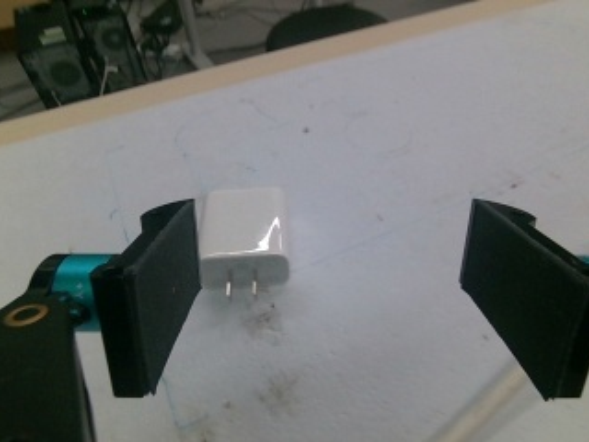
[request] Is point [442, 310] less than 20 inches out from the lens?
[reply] Yes
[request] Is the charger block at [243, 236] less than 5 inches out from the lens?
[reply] No
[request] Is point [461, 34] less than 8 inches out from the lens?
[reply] No
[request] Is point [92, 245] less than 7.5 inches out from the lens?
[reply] No
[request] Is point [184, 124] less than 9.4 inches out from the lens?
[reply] No
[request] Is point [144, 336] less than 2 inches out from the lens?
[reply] No
